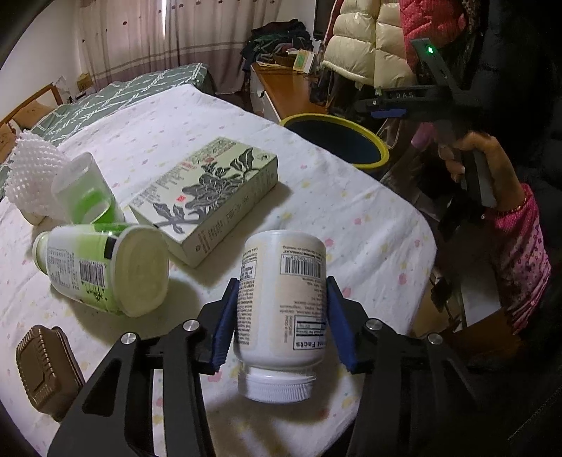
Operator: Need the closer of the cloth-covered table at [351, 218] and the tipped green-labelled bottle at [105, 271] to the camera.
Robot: the tipped green-labelled bottle
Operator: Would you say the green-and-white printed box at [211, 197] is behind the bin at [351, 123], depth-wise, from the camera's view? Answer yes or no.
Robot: no
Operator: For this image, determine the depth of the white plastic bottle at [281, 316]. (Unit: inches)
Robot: 3.4 inches
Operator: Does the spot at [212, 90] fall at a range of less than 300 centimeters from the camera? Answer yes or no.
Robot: yes
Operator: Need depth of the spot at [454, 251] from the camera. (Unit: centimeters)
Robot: 57.0 centimeters
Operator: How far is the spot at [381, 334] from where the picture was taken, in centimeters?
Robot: 6.6 centimeters
